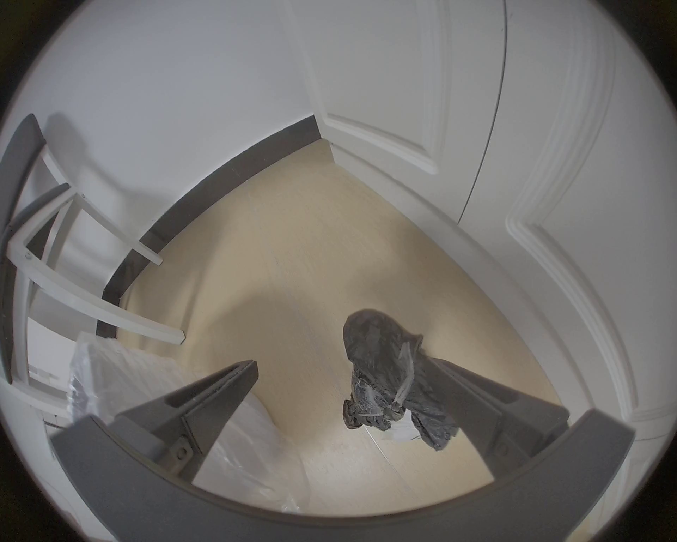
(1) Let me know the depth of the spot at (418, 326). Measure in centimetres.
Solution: 24.8 centimetres
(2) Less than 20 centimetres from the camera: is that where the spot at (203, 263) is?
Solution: no
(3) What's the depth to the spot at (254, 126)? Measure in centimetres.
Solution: 44.9 centimetres
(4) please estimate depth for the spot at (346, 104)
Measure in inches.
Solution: 9.4 inches
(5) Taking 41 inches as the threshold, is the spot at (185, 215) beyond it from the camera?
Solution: no
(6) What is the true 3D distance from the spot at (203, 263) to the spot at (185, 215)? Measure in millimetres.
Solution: 274 millimetres
